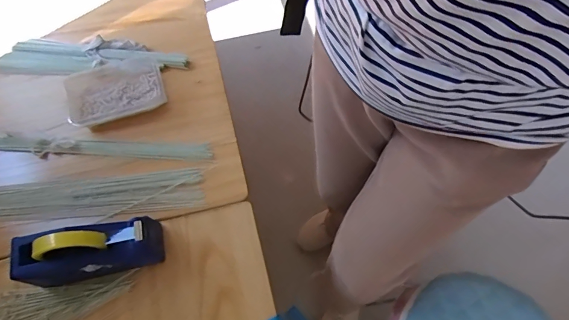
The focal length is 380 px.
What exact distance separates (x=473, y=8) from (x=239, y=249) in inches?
21.59

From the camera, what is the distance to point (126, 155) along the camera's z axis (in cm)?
73.6

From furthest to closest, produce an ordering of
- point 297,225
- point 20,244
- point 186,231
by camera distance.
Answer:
1. point 297,225
2. point 186,231
3. point 20,244

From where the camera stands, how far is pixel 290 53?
1.42m

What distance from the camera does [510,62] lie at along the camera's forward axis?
25.7cm

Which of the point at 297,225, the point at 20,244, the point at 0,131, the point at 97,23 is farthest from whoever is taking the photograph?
the point at 297,225

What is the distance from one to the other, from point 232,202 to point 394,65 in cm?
42.5

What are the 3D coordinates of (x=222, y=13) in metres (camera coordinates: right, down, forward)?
(-0.241, -0.571, 1.524)

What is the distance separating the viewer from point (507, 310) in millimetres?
693

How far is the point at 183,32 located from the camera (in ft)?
2.79

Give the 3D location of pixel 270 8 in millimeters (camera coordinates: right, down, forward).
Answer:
(-57, -608, 1568)

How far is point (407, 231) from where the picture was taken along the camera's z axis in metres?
0.54

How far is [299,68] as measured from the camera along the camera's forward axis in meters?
1.38

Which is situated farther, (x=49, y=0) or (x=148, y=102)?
(x=49, y=0)

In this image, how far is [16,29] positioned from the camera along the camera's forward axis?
111.6cm

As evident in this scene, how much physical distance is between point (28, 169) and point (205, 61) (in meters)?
0.40

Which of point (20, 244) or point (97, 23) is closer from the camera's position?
point (20, 244)

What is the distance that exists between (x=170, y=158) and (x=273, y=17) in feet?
3.40

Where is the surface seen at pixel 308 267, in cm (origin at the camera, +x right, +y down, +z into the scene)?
(7.4, 32.5, 115.1)

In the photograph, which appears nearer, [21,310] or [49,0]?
[21,310]

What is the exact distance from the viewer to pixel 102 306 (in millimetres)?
634

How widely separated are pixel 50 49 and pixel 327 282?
912mm

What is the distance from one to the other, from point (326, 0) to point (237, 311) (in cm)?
49.1
